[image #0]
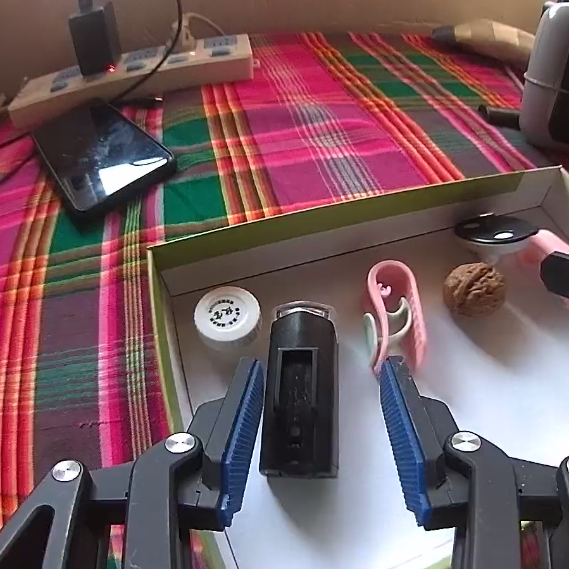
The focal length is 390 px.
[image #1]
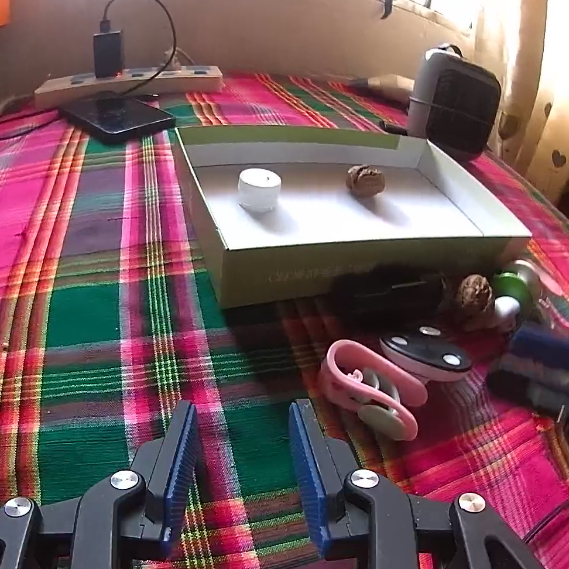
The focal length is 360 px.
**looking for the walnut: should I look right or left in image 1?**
Right

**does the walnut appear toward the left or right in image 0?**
Right

